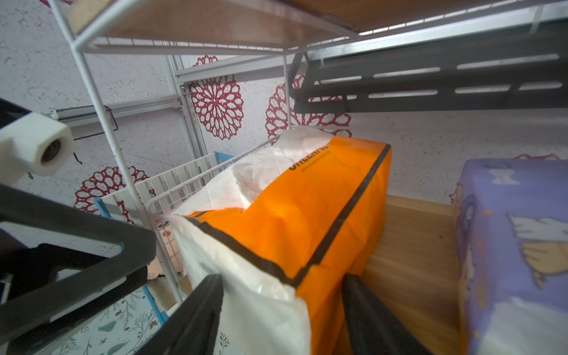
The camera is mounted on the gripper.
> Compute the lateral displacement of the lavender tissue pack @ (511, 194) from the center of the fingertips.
12.6cm to the right.
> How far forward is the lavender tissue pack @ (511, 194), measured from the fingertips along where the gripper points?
Approx. 3.1cm.
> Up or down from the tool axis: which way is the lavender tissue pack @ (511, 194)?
Up.
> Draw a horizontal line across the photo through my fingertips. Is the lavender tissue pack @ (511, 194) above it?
Yes.
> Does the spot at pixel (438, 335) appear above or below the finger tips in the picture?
Below.
